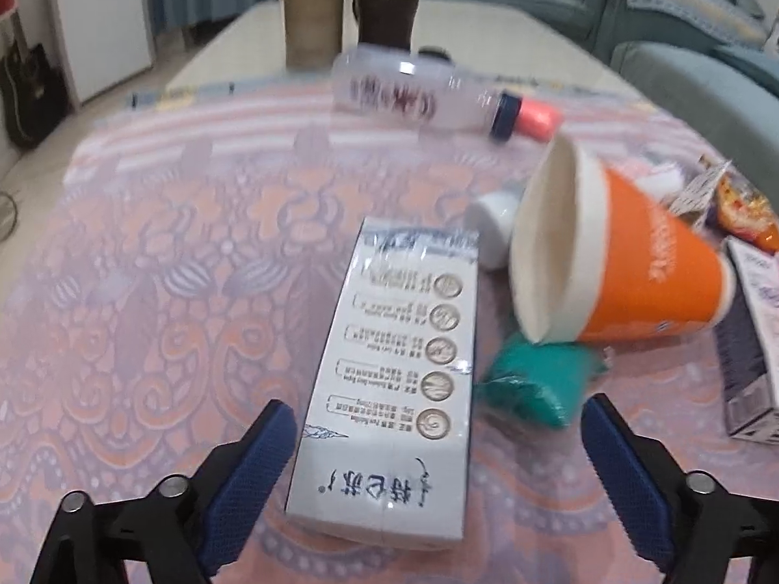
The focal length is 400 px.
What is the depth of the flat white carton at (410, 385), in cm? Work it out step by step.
Real span ≈ 5.4 cm
Opposite edges: (316, 373), (472, 393)
Span in pixels = sqrt((472 - 316)^2 + (393 - 373)^2) = 157 px
Depth = focal length * real span / span in pixels = 400 * 5.4 / 157 = 13.8 cm
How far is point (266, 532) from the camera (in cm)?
12.1
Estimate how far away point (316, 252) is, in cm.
21.3
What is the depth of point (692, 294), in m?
0.167
